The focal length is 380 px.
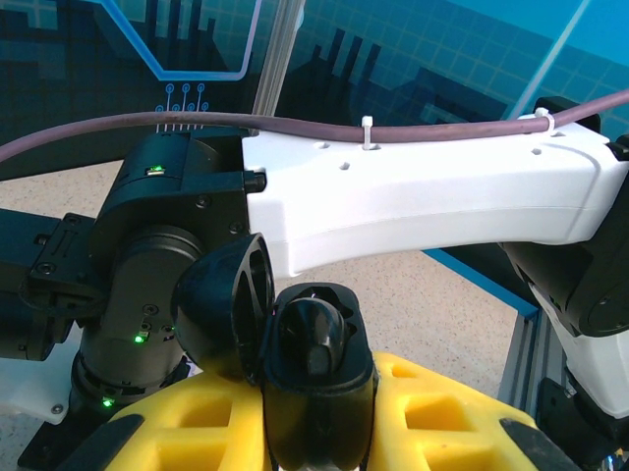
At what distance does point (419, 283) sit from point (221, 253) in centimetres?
62.1

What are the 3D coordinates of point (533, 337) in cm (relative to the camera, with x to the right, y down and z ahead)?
(37.5, 17.5, 65.0)

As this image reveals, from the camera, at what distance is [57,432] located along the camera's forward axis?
224 millimetres

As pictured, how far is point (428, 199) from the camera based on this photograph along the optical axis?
0.570ft

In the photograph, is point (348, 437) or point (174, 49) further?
point (174, 49)

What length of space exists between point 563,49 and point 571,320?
55.2 centimetres

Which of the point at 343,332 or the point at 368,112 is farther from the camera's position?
the point at 368,112

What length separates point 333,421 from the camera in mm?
63

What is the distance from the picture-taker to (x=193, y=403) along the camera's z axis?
6.7 centimetres

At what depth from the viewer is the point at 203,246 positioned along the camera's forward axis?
155mm

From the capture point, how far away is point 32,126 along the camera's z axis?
1.762 feet

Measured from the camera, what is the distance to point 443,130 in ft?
0.591

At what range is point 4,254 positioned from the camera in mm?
163

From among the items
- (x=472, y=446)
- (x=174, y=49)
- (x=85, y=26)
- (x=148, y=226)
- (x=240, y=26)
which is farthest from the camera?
(x=240, y=26)

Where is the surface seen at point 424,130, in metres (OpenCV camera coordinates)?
(0.051, -0.049, 0.179)

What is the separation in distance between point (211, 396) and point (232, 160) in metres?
0.131

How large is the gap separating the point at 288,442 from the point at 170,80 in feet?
2.422

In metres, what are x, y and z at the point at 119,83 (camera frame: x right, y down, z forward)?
(-0.313, -0.243, 0.609)

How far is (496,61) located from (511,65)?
25mm

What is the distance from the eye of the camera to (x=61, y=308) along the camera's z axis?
0.172 meters

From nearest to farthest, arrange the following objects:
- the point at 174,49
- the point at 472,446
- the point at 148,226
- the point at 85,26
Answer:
the point at 472,446
the point at 148,226
the point at 85,26
the point at 174,49

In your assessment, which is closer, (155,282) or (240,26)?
(155,282)

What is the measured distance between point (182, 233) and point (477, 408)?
118 millimetres
